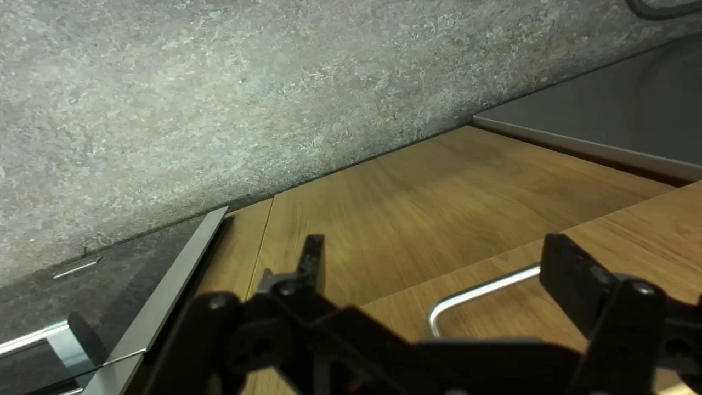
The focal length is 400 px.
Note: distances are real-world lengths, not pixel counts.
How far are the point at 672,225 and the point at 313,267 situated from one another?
0.935 ft

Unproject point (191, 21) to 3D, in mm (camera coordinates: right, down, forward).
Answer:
(-356, -390, 889)

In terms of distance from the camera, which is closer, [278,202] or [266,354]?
[266,354]

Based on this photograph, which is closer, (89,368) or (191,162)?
(89,368)

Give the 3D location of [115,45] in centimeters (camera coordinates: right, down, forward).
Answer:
(-52.1, -33.5, 88.5)

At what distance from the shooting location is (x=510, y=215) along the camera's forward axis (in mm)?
448

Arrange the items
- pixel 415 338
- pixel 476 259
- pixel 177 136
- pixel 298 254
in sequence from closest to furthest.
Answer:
1. pixel 415 338
2. pixel 476 259
3. pixel 298 254
4. pixel 177 136

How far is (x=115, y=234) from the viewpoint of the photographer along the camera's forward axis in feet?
3.249

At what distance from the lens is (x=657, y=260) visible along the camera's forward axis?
258 mm

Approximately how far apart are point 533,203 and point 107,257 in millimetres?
758

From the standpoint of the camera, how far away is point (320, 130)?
3.236ft

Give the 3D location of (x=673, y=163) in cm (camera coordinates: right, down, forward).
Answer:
(32.0, -3.5, 40.2)

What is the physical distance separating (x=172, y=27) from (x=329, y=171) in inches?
18.77

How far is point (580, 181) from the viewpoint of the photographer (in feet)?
1.543

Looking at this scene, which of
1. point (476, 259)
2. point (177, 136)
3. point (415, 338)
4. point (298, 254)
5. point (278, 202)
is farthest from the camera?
point (177, 136)

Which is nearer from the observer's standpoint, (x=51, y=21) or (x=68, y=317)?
(x=68, y=317)

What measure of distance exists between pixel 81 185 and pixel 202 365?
1064 millimetres

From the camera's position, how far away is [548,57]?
3.272ft

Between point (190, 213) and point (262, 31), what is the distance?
46.9cm

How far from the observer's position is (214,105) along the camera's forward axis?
37.08 inches

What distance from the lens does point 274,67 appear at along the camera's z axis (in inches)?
36.83

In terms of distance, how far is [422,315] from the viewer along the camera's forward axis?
0.282 m

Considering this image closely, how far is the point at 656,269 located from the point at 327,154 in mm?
809
